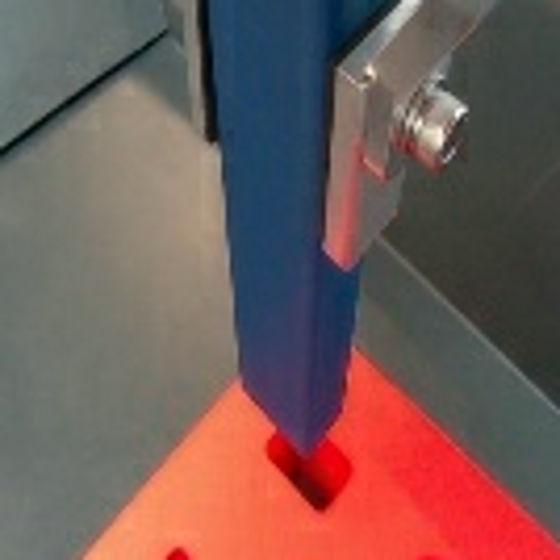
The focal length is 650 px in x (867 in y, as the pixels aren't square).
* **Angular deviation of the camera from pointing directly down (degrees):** 38
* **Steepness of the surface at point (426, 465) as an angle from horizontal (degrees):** 1
